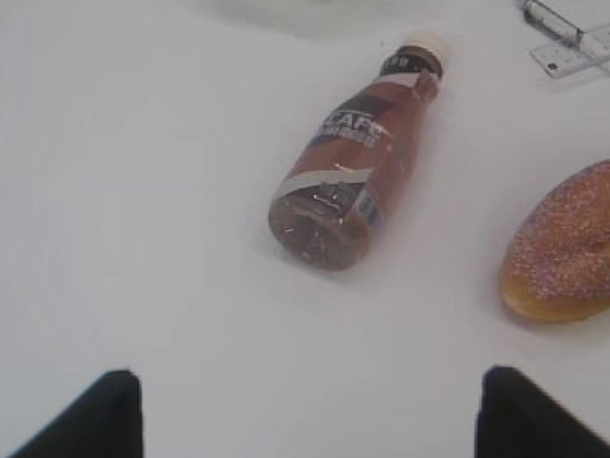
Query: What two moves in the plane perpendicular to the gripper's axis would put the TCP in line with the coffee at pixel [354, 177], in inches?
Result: right by 1.0 inches; down by 1.5 inches
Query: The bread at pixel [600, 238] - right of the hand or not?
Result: yes
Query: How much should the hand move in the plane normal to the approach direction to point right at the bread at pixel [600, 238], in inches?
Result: right by 5.5 inches; down by 2.3 inches
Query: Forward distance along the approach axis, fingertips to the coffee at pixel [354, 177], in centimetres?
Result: 25.9 centimetres
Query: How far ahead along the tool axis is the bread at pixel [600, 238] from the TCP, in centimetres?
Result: 22.4 centimetres
